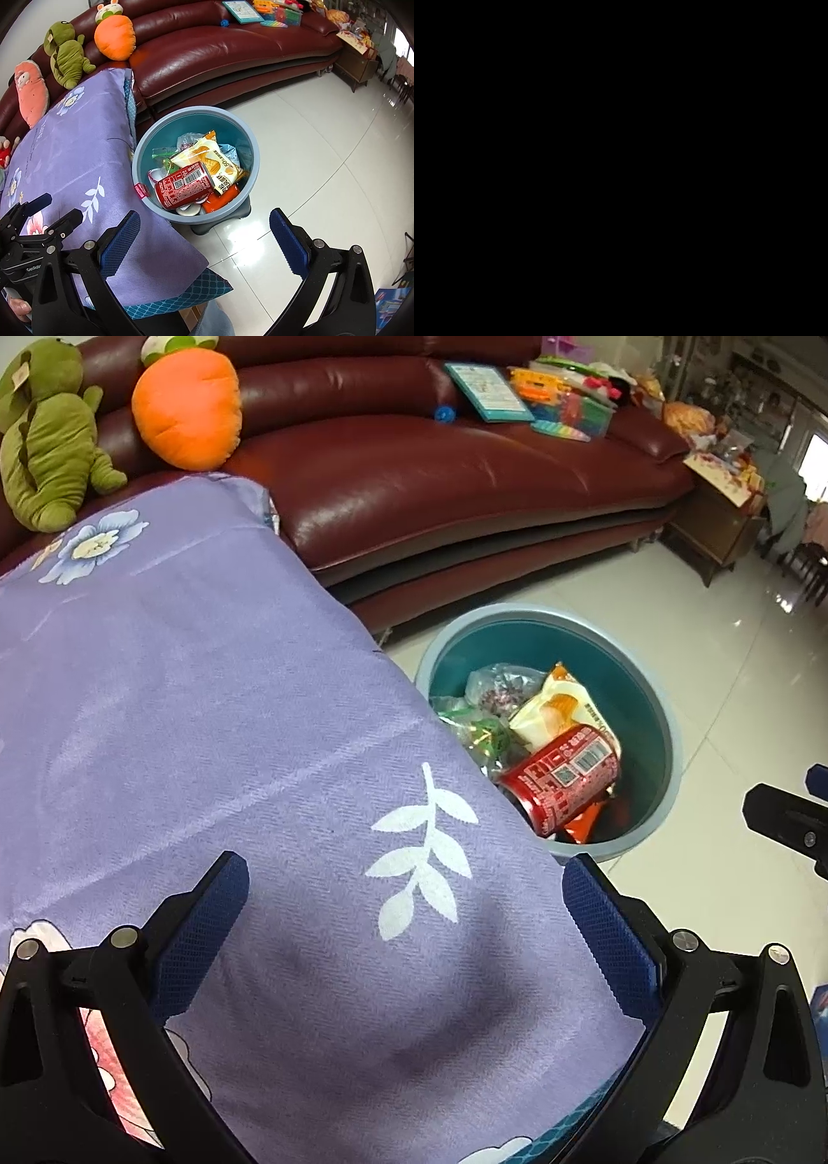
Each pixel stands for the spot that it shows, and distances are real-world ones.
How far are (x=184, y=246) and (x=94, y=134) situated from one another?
26.1cm

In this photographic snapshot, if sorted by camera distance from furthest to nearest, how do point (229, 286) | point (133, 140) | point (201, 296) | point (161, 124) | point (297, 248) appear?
point (133, 140), point (161, 124), point (229, 286), point (201, 296), point (297, 248)

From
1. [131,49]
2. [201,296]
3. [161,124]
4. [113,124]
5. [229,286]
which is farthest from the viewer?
[131,49]

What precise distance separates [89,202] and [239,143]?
30.4 centimetres

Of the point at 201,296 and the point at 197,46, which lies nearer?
the point at 201,296

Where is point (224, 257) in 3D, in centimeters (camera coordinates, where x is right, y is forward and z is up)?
(7.3, 58.4, -37.1)

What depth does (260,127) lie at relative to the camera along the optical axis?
83.3cm

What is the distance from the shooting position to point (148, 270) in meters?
0.15

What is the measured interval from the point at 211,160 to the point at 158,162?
0.387 feet

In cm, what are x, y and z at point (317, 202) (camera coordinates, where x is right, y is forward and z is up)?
(52.4, 61.2, -16.6)

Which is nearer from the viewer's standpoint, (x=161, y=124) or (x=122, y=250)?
(x=122, y=250)

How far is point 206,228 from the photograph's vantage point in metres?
0.58

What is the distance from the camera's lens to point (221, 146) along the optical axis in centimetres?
35.5

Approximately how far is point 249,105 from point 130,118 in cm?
72.8

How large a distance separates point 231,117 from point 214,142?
0.06 metres

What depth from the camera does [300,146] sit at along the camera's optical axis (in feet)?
2.47

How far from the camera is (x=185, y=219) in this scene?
0.23 meters

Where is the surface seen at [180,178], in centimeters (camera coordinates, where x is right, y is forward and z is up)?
(-4.5, 26.4, -1.7)

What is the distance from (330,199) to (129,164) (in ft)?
2.77

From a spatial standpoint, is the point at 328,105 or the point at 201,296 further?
the point at 328,105

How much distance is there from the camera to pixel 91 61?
0.60 m

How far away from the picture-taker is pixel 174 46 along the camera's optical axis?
558 millimetres

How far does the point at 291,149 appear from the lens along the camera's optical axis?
0.75 m
